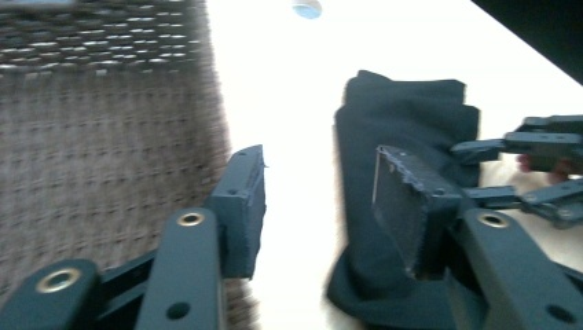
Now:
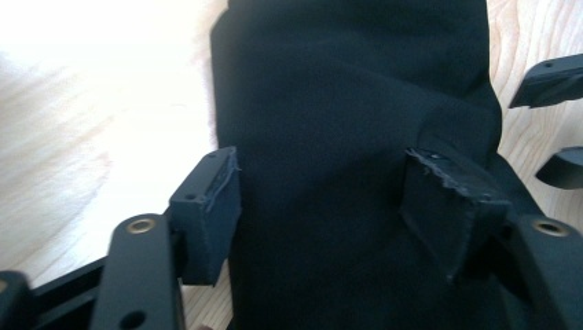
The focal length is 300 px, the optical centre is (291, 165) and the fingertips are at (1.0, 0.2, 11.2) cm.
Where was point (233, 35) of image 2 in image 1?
[347, 115]
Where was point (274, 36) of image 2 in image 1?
[368, 118]
